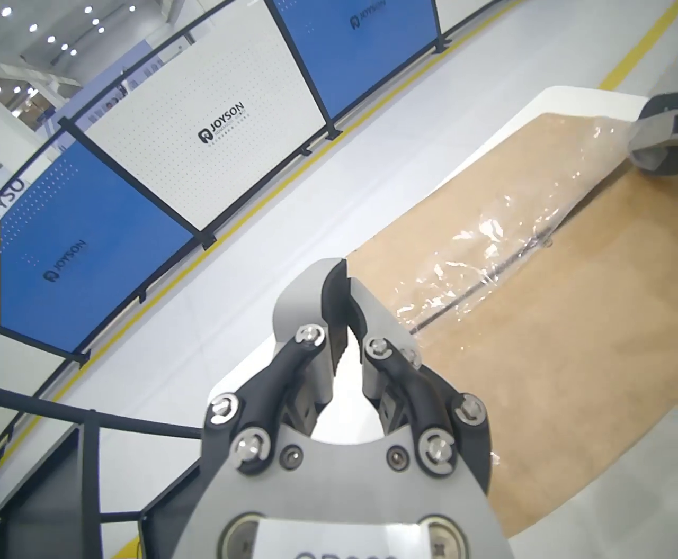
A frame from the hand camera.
Determine the distance from point (290, 240) to point (150, 290).
A: 0.71 m B: 1.49 m
B
Tell me the distance from the camera to point (290, 240).
A: 2.66 m B: 1.68 m
B
point (114, 348) or point (221, 10) nearer to camera
A: point (221, 10) B: point (114, 348)
A
Which object, point (150, 290) or point (297, 461), has more distance to the camera?
A: point (297, 461) B: point (150, 290)
B
What is the distance between point (297, 461) and point (221, 10), measured point to point?
A: 2.37 m B: 4.92 m
A
Guess how far point (204, 212) is from the lens.
A: 2.03 m B: 3.83 m C: 1.08 m
A
